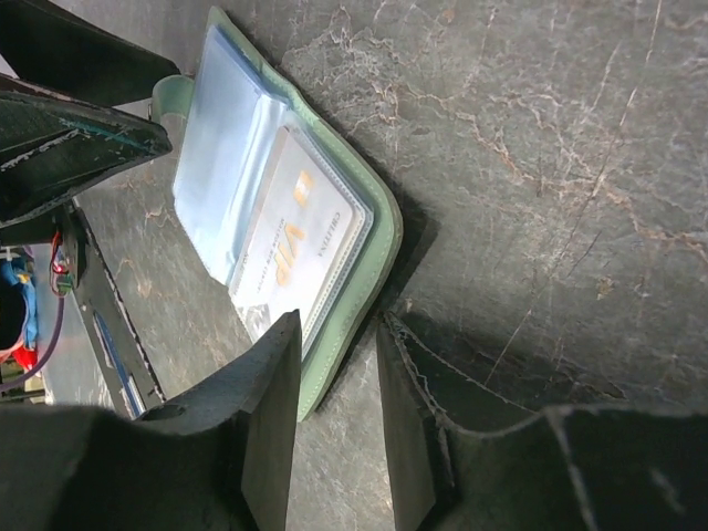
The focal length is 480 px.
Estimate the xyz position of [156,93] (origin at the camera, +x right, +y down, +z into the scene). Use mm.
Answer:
(-102, -88, 243)

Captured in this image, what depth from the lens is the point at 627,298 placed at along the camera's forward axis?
0.099m

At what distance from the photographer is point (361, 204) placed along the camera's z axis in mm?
143

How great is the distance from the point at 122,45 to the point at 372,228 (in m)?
0.180

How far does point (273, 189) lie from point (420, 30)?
77 millimetres

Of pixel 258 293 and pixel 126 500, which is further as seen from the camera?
pixel 258 293

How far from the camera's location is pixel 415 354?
0.345 ft

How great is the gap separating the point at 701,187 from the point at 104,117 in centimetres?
20.1

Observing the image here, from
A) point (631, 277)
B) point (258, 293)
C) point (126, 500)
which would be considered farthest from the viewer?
point (258, 293)

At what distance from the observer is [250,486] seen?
0.064 m

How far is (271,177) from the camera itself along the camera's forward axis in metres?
0.180

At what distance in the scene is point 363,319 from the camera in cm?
16.3

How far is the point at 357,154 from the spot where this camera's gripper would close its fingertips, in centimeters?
5.3

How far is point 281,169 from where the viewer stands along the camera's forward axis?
0.174 metres

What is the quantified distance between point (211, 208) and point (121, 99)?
0.092 meters

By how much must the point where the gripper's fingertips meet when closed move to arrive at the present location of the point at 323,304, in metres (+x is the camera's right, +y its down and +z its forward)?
(-0.006, -0.004, 0.012)

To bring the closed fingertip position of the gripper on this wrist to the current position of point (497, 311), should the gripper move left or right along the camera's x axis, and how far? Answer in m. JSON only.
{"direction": "right", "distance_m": 0.041}

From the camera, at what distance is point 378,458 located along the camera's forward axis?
6.51 inches

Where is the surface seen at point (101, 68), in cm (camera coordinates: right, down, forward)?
(-12.9, -10.0, 23.9)

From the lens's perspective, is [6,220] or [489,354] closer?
[489,354]

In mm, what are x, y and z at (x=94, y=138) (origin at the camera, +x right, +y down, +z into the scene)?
(-109, -53, 197)

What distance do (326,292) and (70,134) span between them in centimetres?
13.0

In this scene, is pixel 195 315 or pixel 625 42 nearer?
pixel 625 42

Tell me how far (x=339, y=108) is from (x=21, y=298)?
3.085 ft

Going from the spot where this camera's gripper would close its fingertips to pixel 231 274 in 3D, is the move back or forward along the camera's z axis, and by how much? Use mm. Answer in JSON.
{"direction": "forward", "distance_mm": 66}

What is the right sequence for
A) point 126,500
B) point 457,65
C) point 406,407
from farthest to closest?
point 457,65, point 406,407, point 126,500

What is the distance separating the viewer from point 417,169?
0.137m
